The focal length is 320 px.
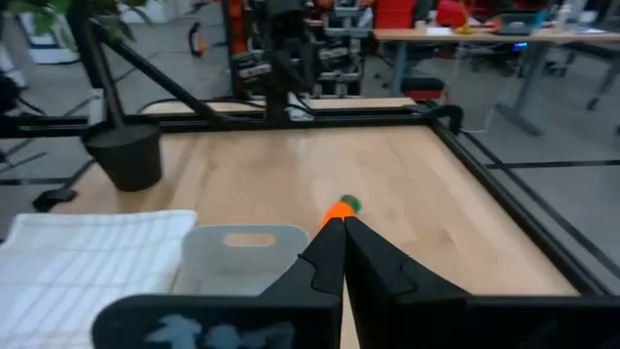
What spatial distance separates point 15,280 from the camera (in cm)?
34.7

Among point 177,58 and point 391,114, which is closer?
point 391,114

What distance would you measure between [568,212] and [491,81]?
2097 millimetres

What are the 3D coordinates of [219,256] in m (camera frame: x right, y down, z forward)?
(-0.107, 0.095, 0.366)

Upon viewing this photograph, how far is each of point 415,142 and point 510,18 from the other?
1884 millimetres

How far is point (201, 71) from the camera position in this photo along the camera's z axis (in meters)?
2.97

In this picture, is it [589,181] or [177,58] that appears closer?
[589,181]

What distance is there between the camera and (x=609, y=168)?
1968mm

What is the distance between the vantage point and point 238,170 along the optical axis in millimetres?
564

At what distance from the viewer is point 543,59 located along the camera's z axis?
7.679ft

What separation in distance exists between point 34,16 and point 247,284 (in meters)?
0.39

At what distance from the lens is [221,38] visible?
2.42 meters

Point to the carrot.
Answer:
(340,209)

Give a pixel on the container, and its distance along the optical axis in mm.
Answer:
(242, 254), 367 mm

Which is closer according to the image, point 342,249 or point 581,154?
point 342,249

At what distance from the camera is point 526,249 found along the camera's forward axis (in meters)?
0.42

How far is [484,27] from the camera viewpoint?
2045mm

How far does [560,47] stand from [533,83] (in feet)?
3.66

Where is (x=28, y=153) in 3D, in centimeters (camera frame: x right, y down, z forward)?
(-187.1, -14.5, 205.1)
